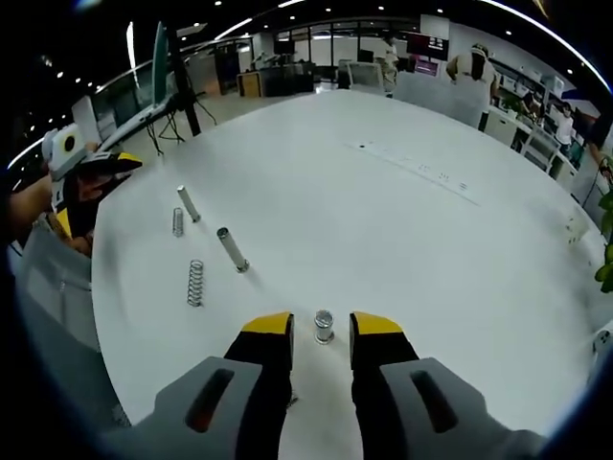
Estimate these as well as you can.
<question>Estimate how far point [194, 227] lies from point [261, 70] in the physical scene. (in cm)</question>
<answer>Point [194, 227] lies at a distance from point [261, 70] of about 519.3 cm.</answer>
<question>What's the depth to point [402, 231], in cm?</question>
<answer>The estimated depth of point [402, 231] from the camera is 23.5 cm.</answer>
<question>What is the depth value of point [261, 70], in cm?</question>
<answer>From where the picture was taken, point [261, 70] is about 369.7 cm away.</answer>
<question>Depth to point [481, 154], please. (in cm)</question>
<answer>Seen from the camera, point [481, 154] lies at a depth of 41.0 cm.</answer>
